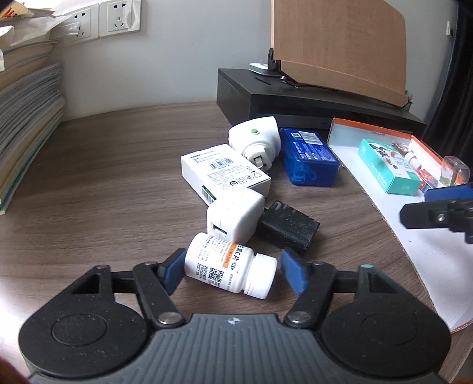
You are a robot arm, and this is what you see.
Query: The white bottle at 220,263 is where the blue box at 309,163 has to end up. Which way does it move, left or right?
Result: left
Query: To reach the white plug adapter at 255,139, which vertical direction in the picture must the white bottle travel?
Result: up
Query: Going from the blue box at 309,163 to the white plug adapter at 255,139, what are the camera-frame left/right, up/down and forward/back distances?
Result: left: 6.0 cm; up: 2.6 cm; forward: 0.3 cm
